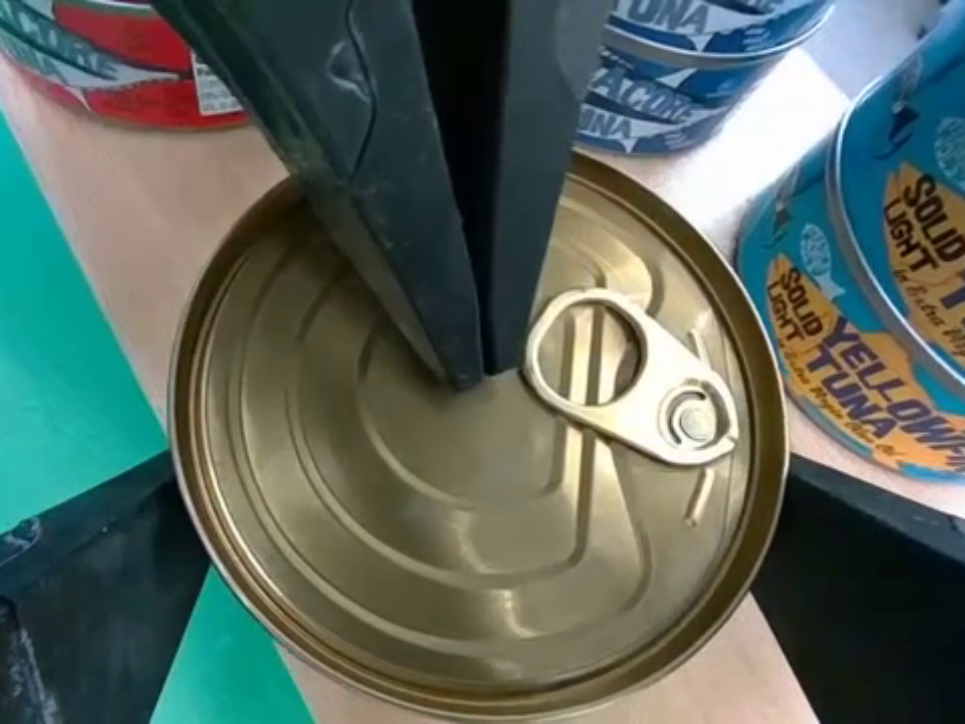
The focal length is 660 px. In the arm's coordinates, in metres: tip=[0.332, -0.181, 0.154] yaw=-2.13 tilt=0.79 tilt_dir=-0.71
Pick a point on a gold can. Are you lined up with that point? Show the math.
Gold can: at (465, 463)
Spot straight below the gripper: (487, 473)
Offset right in the picture ~ -0.008 m
Offset up in the picture ~ -0.005 m
Picture right, in the arm's axes = (cos(yaw), sin(yaw)) = (cos(-2.13), sin(-2.13)) = (-0.531, -0.848)
Picture up, in the arm's axes = (-sin(yaw), cos(yaw)) = (0.848, -0.531)
Move = offset right * picture right + offset up * picture up = -0.008 * (-0.531, -0.848) + (-0.005) * (0.848, -0.531) = (0.000, 0.009) m
New position = tip + move = (0.332, -0.181) + (0.000, 0.009) = (0.332, -0.172) m
Distance to move = sqrt(0.000**2 + 0.009**2) = 0.009 m
Lined up (within 0.02 m)? 0.009 < 0.02, so yes
